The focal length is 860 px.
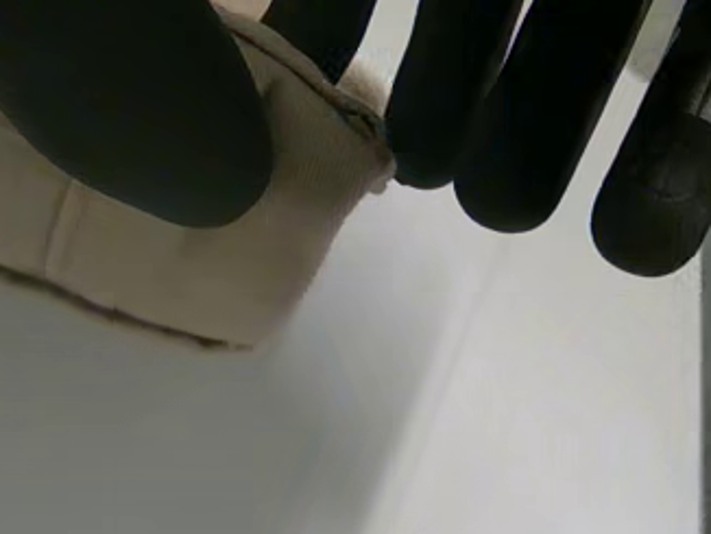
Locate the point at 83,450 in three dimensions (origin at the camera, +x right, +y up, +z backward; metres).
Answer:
(-0.065, -0.044, -0.208)

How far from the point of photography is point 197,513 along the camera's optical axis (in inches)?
8.59

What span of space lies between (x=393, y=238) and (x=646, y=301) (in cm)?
15.9

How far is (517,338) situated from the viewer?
336 millimetres

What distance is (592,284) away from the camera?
38.8 centimetres

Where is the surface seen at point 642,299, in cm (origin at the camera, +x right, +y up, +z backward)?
(13.9, -1.6, -41.1)

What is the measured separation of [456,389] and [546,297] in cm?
8.1

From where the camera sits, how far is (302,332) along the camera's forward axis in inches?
10.47

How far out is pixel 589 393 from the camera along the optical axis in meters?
0.348

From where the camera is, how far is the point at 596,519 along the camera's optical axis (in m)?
0.317

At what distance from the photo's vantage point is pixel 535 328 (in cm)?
34.6

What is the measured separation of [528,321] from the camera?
0.345 metres

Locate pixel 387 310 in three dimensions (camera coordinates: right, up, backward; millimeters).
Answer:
(11, -15, -298)

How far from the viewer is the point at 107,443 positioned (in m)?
0.212

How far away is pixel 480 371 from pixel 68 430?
15.5 centimetres
